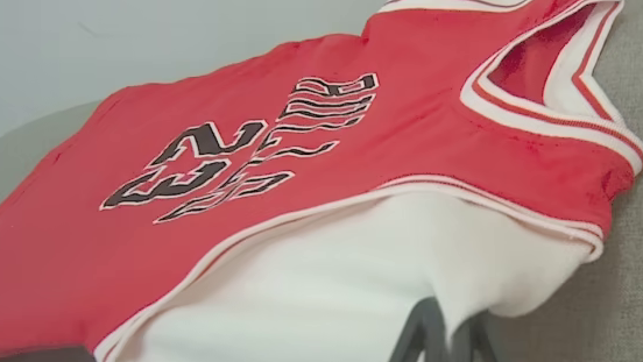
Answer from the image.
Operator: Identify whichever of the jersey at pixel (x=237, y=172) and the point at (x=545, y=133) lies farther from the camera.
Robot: the jersey at pixel (x=237, y=172)
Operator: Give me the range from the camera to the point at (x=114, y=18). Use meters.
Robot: approximately 0.744 meters
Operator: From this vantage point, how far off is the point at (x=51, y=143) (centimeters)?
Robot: approximately 53.3 centimeters
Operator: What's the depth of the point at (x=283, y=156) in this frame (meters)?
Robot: approximately 0.290 meters
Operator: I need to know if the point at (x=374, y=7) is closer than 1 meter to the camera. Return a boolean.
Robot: true
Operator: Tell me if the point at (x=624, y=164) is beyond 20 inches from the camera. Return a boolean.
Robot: false
